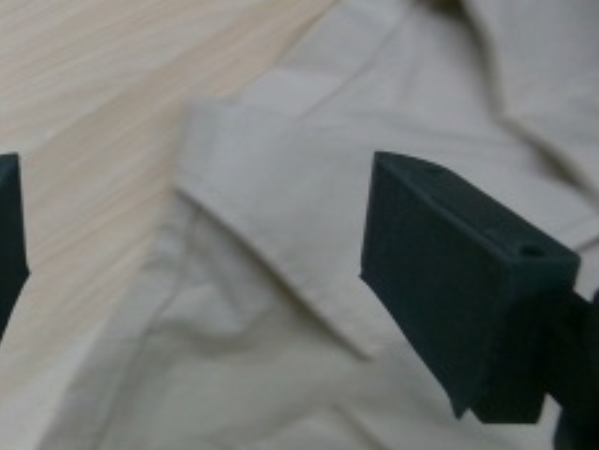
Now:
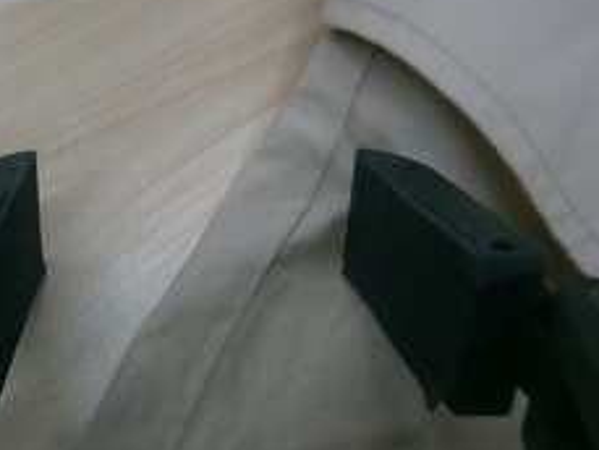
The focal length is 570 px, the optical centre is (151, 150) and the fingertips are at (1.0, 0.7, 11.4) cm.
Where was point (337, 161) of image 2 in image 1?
[188, 266]
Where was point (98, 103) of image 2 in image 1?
[41, 244]
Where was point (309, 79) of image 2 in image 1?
[168, 217]
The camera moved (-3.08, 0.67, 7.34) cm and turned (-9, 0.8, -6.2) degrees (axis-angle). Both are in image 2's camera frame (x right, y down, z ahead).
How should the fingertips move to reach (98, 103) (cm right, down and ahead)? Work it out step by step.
In image 1: (41, 244)
Lens distortion: small
Without the rotation = (41, 244) rotated by (9, -0.8, 6.2) degrees = (29, 141)
Parallax in x = 29 - 98 = -69 px
Pixels from centre = 29 - 151 = -122 px
Depth = (focal length * move right - pixels from centre * move ahead) / parallax = (570 * (-3.08) - (-122) * 7.34) / (-69) = (-1755.6 - (-895.48)) / (-69) = -860.12 / (-69) = 12.5 cm
Right of the camera = (x - centre x) * depth / focal length = (98 - 151) * 12.5 / 570 = -1.2 cm
Down from the camera = (y - centre y) * depth / focal length = (103 - 150) * 12.5 / 570 = -1.0 cm
Offset = (right, down, depth) - fingertips = (-1.2, -1.0, 12.5) - (1.0, 0.7, 11.4) = (-2.2, -1.7, 1.1) cm
Between the fingers? no
